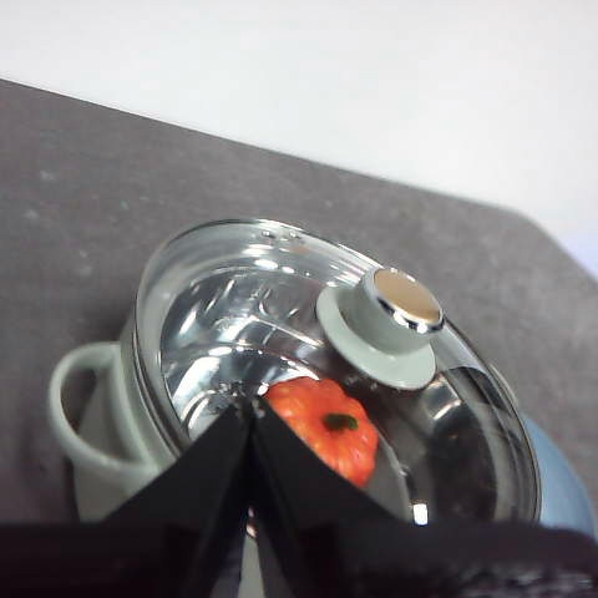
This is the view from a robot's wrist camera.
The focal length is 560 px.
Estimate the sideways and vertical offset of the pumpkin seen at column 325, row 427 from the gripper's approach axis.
4.3 centimeters to the right / 10.7 centimeters down
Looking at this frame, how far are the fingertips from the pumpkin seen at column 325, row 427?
19.5 centimeters
